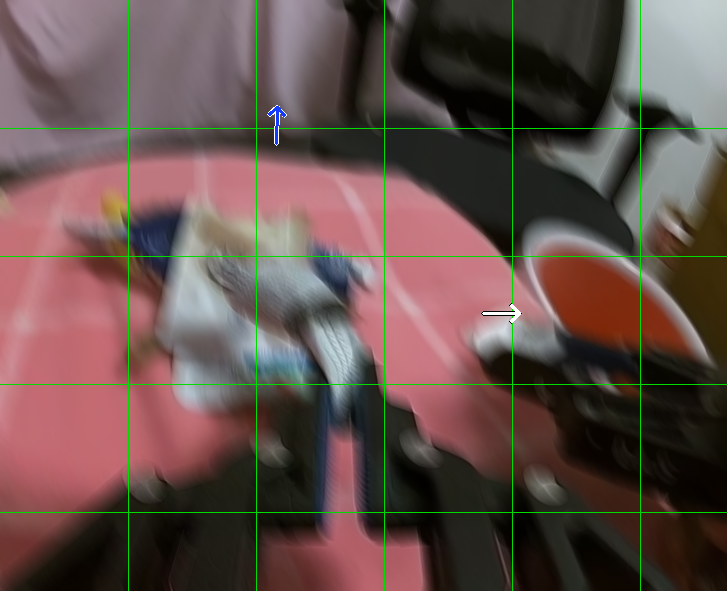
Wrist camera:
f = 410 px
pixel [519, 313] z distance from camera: 24.5 centimetres
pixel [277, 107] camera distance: 88.2 centimetres
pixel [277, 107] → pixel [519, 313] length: 84.2 centimetres
